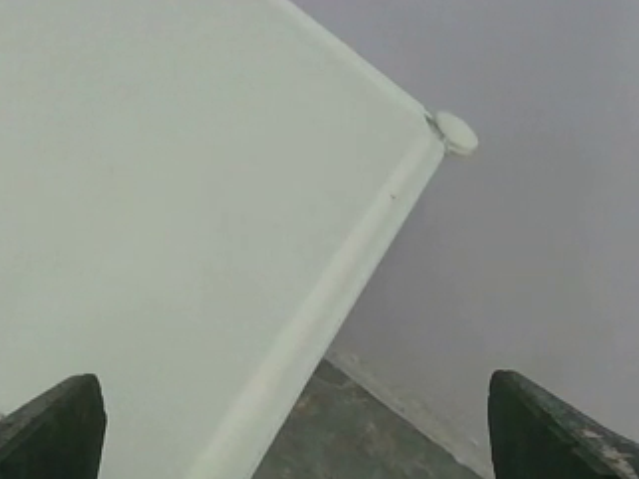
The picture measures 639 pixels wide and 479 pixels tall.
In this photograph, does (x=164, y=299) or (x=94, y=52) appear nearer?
(x=164, y=299)

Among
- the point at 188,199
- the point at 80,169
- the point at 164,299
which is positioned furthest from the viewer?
the point at 188,199

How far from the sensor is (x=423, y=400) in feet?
2.605

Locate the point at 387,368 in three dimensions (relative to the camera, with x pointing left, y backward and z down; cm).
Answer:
(-6.9, -79.1, 13.3)

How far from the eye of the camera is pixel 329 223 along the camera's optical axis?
39.6 centimetres

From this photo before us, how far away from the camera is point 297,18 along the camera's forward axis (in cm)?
52.1

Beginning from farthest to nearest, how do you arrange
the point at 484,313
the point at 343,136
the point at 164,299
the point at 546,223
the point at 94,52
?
the point at 484,313
the point at 546,223
the point at 343,136
the point at 94,52
the point at 164,299

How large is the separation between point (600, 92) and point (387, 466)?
15.32 inches

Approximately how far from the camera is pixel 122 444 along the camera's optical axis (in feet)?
0.831

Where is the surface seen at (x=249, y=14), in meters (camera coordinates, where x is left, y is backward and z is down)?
(0.044, -0.492, -0.139)

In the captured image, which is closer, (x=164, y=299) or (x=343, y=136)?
(x=164, y=299)

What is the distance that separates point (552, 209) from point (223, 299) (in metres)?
0.402

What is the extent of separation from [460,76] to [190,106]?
292mm

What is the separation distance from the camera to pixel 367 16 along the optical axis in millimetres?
622

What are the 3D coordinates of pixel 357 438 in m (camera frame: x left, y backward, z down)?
(-0.036, -0.744, 0.193)

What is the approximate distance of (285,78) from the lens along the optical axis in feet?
1.524

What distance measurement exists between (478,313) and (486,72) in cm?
22.7

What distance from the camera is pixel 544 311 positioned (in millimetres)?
696

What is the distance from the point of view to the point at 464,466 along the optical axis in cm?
79.9

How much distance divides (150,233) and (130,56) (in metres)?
0.118

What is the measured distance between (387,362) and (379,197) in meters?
0.382

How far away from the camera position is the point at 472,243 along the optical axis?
27.04 inches

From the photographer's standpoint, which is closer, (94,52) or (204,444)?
(204,444)
